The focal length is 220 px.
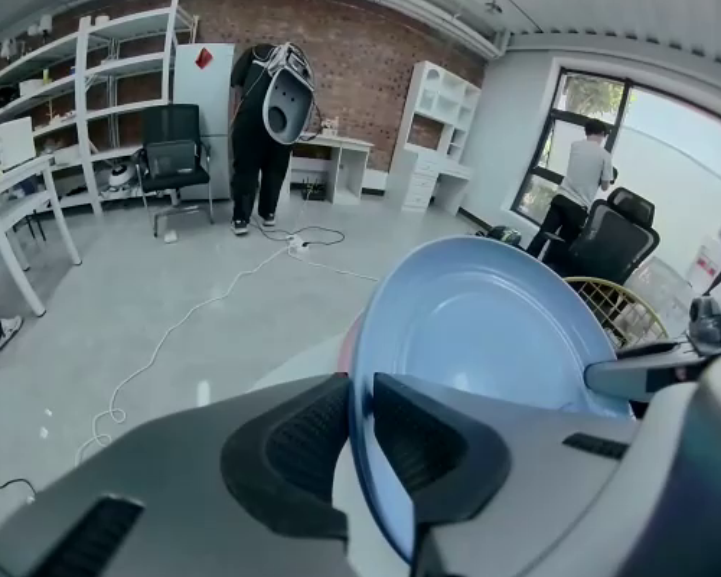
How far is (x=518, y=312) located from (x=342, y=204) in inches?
97.75

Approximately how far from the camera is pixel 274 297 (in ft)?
3.67

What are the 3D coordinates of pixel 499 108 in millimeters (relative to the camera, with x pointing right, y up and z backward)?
(1958, 2440, -2135)

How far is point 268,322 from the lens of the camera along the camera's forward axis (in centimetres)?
99.6

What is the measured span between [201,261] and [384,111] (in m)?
2.68

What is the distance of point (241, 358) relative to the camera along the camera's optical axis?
82.5 centimetres

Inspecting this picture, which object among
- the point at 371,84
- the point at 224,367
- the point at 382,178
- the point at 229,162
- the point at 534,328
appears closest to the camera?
the point at 534,328

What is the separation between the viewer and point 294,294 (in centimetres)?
116.9

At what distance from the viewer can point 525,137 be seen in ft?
6.55

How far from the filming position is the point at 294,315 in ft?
3.49

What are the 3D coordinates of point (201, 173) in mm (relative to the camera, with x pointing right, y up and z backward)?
(-1170, 815, -1248)

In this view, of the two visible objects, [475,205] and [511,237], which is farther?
[475,205]

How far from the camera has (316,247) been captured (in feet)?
5.17

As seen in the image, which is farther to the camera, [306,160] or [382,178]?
[382,178]

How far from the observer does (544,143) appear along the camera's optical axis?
1.98 m

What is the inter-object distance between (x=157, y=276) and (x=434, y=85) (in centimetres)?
333.7

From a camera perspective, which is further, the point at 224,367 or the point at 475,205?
the point at 475,205

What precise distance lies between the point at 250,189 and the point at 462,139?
2917 millimetres

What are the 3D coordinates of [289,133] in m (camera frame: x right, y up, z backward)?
(-0.444, 0.951, -1.115)

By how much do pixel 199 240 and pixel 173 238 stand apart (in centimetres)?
19.8

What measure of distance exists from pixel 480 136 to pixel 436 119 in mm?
830

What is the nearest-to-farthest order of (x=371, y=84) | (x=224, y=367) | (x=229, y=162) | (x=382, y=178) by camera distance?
(x=224, y=367)
(x=229, y=162)
(x=371, y=84)
(x=382, y=178)

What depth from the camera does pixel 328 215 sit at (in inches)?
81.83
